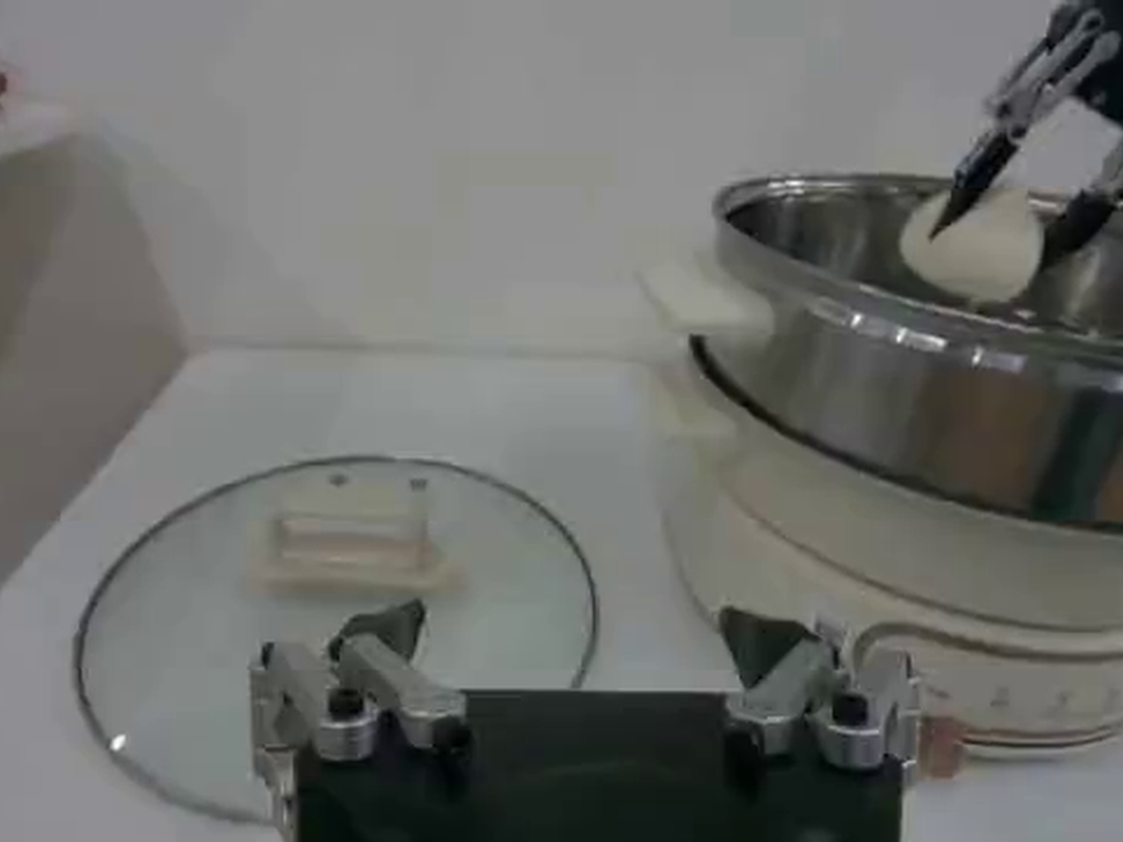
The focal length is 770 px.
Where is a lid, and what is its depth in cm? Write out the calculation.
Location: (328, 538)
Edge pixels: (86, 721), (556, 519)
Apparent size = √((556 - 86)² + (721 - 519)²) = 512 px
Physical size ≈ 28.8 cm
Distance = focal length · physical size / apparent size = 770 · 28.8 / 512 = 43.3 cm
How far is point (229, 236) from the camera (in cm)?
68.5
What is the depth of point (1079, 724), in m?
0.348
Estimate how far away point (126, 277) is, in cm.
70.5
